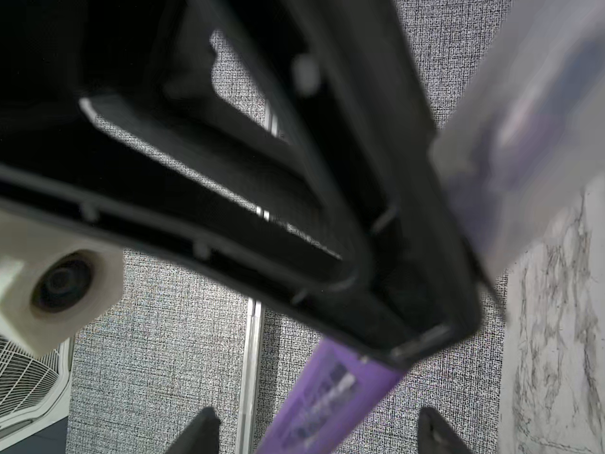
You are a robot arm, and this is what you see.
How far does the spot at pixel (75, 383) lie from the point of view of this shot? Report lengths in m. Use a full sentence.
Relative to the camera, the spot at pixel (75, 383) sits at a depth of 0.808 m.
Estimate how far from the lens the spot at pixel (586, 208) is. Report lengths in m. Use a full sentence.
The estimated depth of the spot at pixel (586, 208) from the camera is 0.334 m.
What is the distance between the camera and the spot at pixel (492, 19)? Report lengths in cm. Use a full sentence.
The distance between the lens and the spot at pixel (492, 19) is 62.1 cm.
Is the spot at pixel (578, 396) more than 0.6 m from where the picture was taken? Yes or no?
No.
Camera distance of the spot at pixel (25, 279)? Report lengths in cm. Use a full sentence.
Relative to the camera, the spot at pixel (25, 279) sits at a depth of 8.2 cm.
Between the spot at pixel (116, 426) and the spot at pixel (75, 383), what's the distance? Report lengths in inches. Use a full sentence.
From the spot at pixel (116, 426) to the spot at pixel (75, 383) it is 6.0 in.
